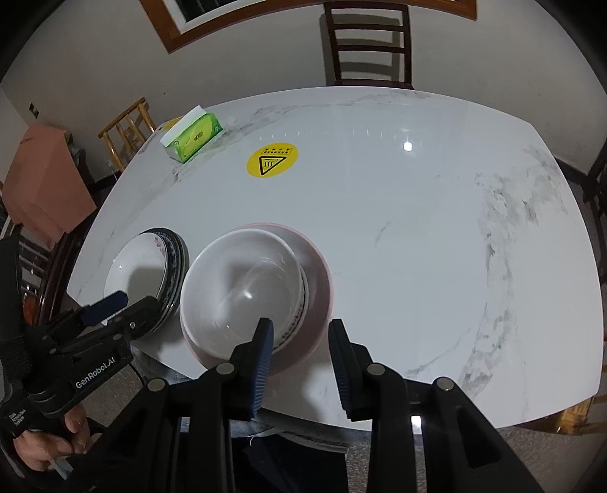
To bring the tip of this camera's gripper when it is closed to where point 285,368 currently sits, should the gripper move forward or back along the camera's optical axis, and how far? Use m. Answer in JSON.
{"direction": "forward", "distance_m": 0.033}

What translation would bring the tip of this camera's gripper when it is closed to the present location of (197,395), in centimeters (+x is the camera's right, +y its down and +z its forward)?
(-3.5, 0.7, -6.7)

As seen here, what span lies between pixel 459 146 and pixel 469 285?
0.28 metres

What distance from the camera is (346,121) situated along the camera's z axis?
0.41m

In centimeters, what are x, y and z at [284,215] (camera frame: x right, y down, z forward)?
(-2.1, -6.7, 33.1)

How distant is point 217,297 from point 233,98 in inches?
51.35

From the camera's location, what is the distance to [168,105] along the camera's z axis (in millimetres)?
1067

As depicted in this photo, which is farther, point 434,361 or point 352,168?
point 352,168

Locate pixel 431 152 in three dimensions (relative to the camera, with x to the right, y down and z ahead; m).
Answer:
(0.231, -0.192, 0.328)

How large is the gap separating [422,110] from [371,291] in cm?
43.9

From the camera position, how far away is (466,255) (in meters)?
0.24

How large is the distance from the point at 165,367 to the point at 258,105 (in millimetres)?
635

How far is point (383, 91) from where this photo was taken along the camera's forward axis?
0.45 m

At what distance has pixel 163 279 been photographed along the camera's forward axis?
28.4cm

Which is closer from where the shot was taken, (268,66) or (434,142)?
(434,142)

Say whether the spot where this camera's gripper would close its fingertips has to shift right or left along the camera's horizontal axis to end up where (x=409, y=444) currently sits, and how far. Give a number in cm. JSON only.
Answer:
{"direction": "right", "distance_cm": 2.8}

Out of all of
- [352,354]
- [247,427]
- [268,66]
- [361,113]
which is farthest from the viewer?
[268,66]

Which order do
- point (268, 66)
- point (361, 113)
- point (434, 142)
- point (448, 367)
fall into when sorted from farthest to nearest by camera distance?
point (268, 66) → point (361, 113) → point (434, 142) → point (448, 367)

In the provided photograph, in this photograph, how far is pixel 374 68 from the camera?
786 mm

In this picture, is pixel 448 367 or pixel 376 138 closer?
pixel 448 367

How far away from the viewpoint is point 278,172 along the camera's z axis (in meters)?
0.38

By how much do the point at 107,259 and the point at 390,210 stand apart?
58.5 cm

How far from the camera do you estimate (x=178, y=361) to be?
0.889 feet

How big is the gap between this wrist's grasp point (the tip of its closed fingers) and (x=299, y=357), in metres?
0.05

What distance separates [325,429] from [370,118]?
532mm

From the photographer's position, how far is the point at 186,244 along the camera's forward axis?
35.3 centimetres

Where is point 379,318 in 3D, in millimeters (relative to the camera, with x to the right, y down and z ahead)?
(89, 63, 243)
